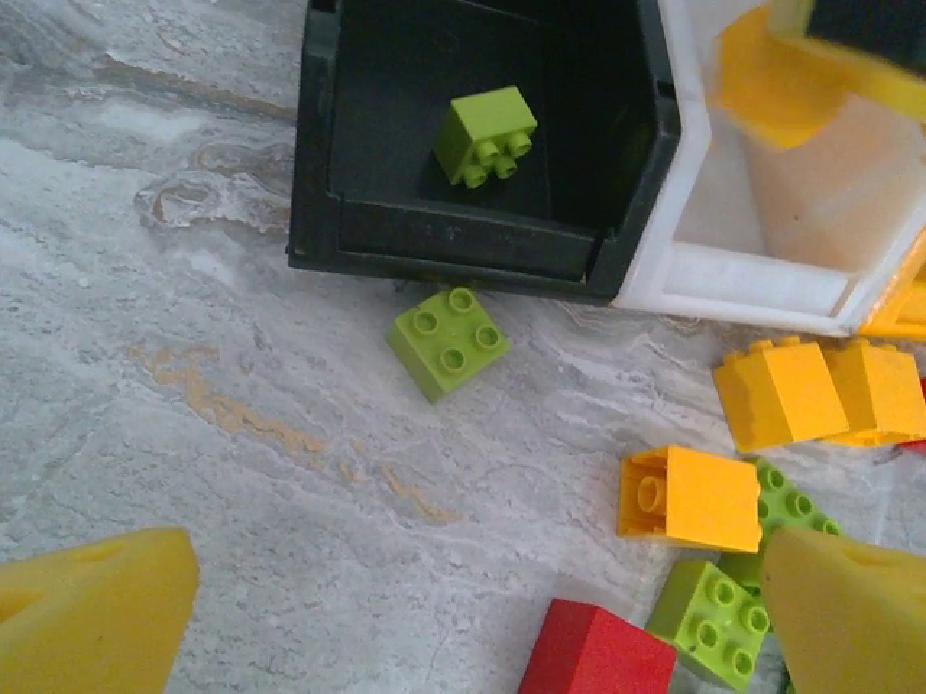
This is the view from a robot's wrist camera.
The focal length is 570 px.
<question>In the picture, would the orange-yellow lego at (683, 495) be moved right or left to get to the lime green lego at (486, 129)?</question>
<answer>left</answer>
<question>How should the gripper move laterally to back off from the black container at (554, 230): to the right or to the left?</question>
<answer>left</answer>
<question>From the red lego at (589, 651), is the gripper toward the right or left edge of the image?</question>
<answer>left</answer>
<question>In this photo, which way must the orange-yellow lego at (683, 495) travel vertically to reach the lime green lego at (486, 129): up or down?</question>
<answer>up</answer>
